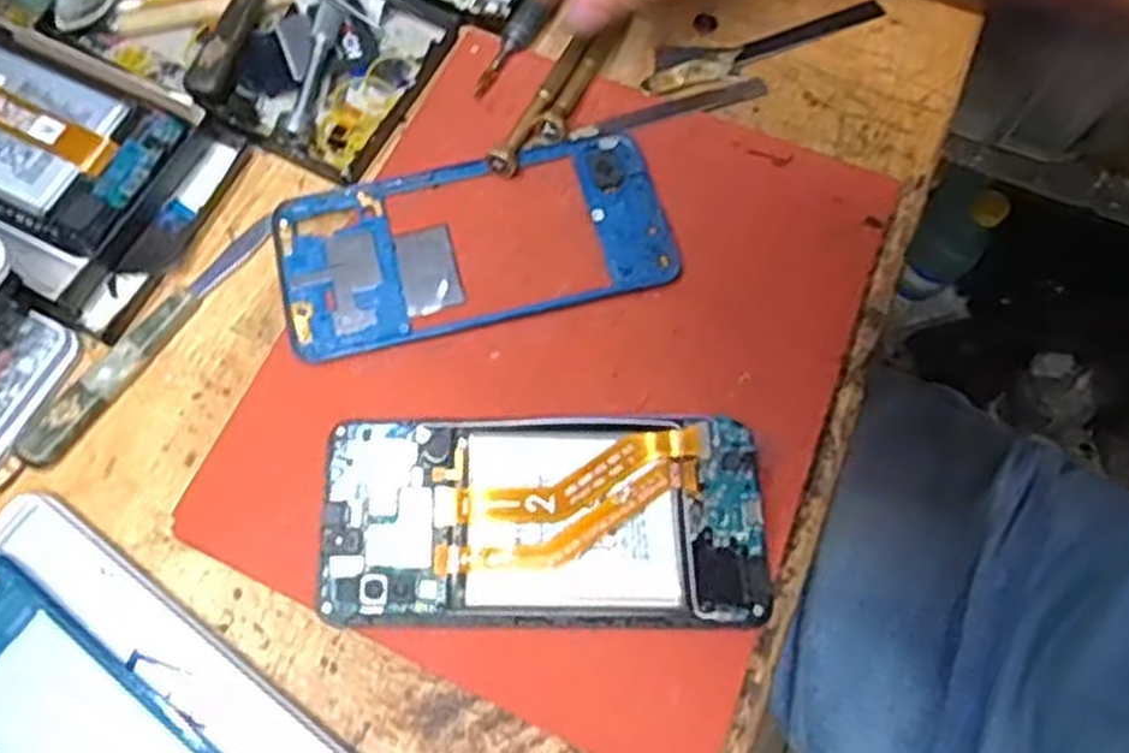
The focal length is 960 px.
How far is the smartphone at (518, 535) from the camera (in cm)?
33.6
